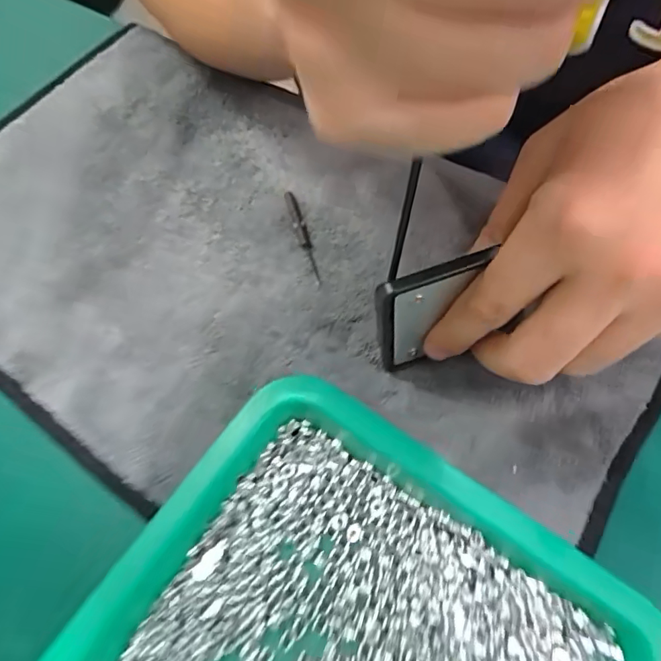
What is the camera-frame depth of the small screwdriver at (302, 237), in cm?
26.0
